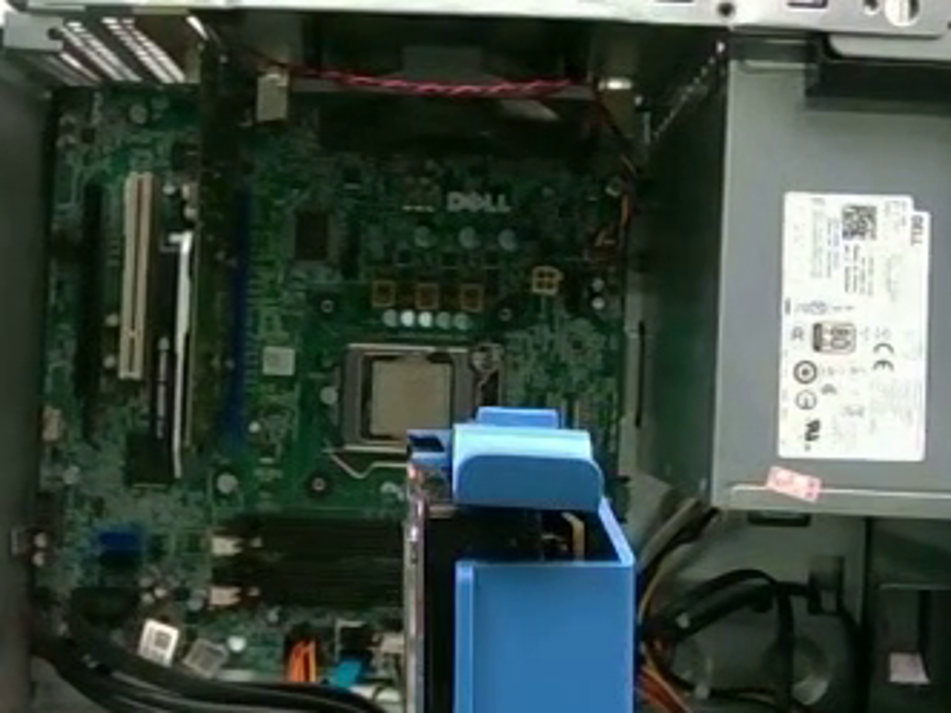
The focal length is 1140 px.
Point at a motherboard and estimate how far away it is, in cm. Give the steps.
Location: (287, 290)
Opposite edges: (43, 367), (621, 400)
Size in the image = √((621 − 43)² + (400 − 367)²) = 579 px
True size ≈ 24.4 cm
Depth = focal length × true size ÷ size in the image = 1140 × 24.4 ÷ 579 = 48.0 cm
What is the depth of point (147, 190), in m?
0.466
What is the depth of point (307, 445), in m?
0.475
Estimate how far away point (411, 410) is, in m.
0.470
